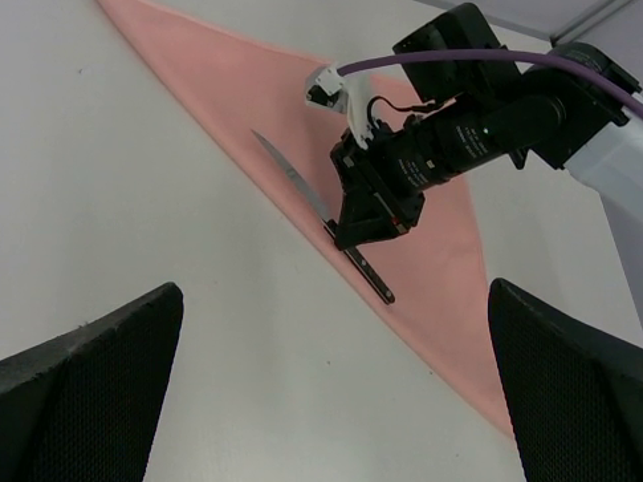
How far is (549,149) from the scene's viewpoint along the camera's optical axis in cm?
36.2

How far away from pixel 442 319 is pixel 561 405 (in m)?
0.516

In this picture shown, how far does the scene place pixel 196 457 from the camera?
43.5 centimetres

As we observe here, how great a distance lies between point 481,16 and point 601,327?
0.547 meters

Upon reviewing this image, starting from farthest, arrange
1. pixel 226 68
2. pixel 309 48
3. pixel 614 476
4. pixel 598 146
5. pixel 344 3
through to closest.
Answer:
1. pixel 344 3
2. pixel 309 48
3. pixel 226 68
4. pixel 598 146
5. pixel 614 476

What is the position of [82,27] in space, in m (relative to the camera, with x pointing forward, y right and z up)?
(0.492, -0.230, 0.205)

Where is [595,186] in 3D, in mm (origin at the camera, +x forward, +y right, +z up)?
(364, 197, 39)

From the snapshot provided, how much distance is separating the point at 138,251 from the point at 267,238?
12.4 cm

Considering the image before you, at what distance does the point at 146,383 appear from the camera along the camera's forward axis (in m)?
0.124

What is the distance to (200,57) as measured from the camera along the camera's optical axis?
0.544 meters

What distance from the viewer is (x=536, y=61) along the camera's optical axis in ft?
1.143

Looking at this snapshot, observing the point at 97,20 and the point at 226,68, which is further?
the point at 226,68

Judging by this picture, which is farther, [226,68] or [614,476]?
[226,68]

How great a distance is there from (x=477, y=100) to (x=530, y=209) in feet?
1.345

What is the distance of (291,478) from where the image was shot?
46.8cm

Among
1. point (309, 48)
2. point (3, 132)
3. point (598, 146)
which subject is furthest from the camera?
point (309, 48)

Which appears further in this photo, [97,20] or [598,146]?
[97,20]

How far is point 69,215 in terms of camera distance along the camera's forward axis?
0.440m

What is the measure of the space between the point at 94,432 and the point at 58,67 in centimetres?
46.4

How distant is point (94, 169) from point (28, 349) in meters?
0.407

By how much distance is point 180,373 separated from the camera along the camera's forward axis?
0.448 metres

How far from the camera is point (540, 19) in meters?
0.890

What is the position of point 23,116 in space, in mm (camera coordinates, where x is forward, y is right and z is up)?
(446, -257, 107)
